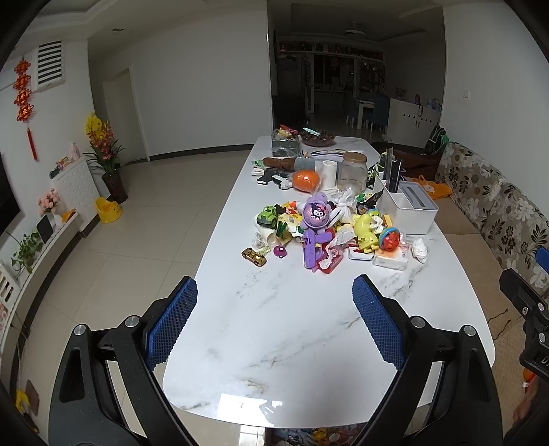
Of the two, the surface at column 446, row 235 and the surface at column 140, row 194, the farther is the surface at column 140, row 194.
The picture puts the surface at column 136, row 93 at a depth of 8.4ft.
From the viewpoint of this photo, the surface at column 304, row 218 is 1.8ft away.
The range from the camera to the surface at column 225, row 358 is 1.1ft.
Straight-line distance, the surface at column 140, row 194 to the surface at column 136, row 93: 6.4ft.
